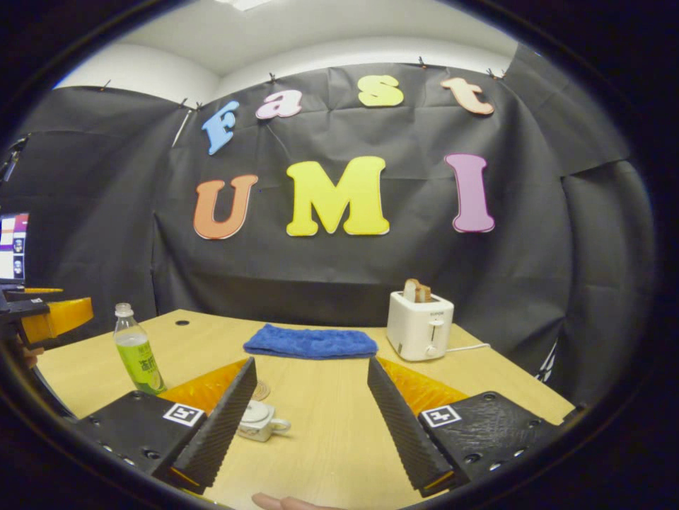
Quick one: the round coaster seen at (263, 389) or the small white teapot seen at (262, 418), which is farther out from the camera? round coaster
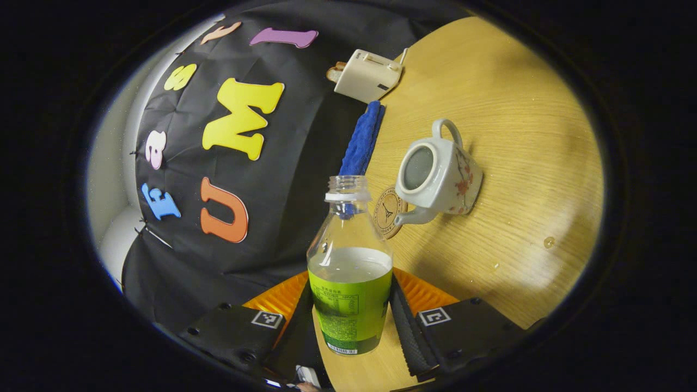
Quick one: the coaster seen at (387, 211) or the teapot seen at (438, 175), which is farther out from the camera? coaster
